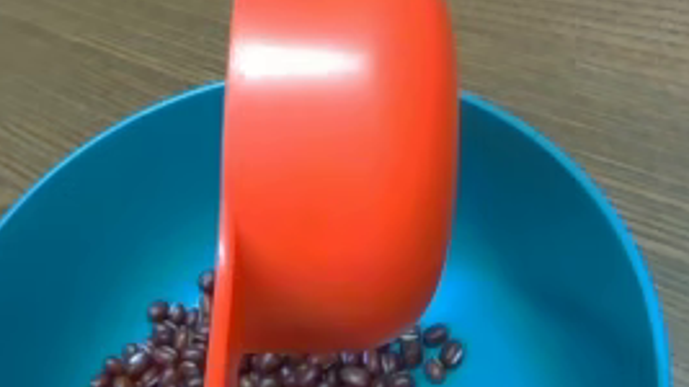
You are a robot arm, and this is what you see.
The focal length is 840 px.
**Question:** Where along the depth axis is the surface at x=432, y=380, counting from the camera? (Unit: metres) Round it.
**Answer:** About 0.24 m from the camera.

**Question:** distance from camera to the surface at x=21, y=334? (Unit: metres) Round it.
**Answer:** Somewhere near 0.23 m.

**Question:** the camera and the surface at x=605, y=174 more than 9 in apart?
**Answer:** Yes.

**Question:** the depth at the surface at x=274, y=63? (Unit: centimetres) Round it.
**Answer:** Roughly 10 cm.

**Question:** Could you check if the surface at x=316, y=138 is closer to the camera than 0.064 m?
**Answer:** No.

